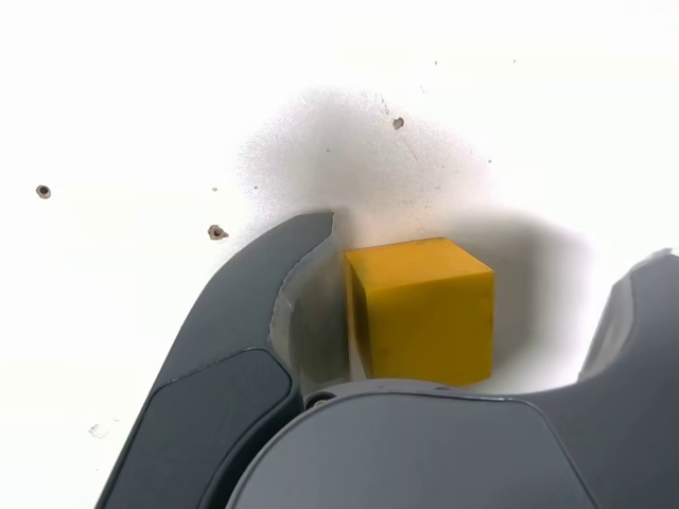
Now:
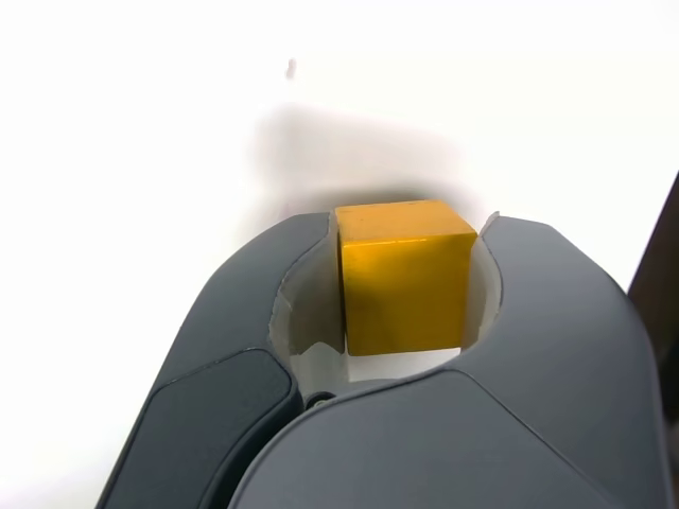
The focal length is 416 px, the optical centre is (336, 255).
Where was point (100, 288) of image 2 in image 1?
out of view
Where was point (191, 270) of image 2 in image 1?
[71, 450]
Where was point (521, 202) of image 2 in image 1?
hidden
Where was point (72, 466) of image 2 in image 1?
out of view
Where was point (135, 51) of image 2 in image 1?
[22, 212]
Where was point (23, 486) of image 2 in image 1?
out of view
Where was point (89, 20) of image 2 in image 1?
out of view
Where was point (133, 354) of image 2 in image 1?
out of view
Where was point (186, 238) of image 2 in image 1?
[68, 415]
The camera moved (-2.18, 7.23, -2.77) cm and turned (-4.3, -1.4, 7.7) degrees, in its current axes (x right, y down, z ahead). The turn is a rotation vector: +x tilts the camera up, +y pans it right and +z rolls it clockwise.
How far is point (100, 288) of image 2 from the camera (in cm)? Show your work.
Same point in image 1: out of view, so can't triangulate
Estimated depth ~ 19.8 cm
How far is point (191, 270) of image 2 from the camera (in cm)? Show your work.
Same point in image 1: (71, 450)
Lens distortion: small
Corrected for the turn = (71, 450) rotated by (4.3, 1.4, -7.7) degrees = (119, 442)
Disparity in y = 442 - 270 = 172 px
Pixels from centre = 442 - 255 = 187 px
Depth = (focal length * move down - pixels from centre * move ahead) / disparity = (416 * 7.23 - 187 * (-2.77)) / 172 = (3007.68 - (-517.99)) / 172 = 3525.67 / 172 = 20.5 cm
